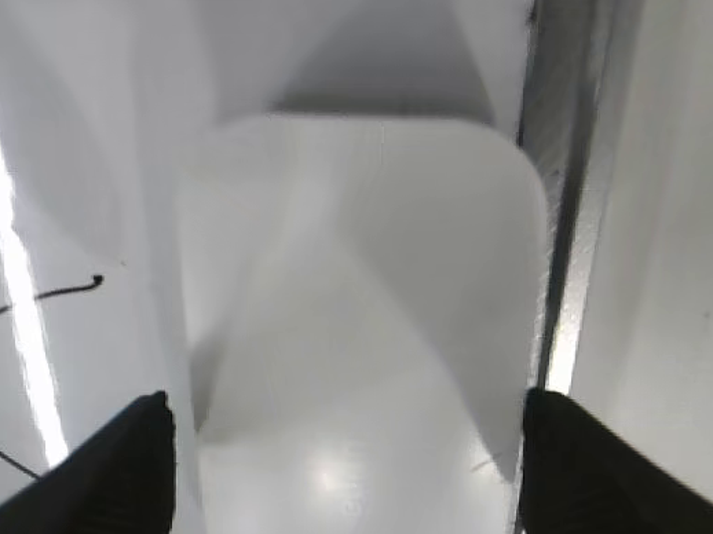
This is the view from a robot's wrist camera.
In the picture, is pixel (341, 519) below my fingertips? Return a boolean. True
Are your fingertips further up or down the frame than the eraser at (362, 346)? Down
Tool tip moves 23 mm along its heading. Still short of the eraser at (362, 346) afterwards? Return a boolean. False
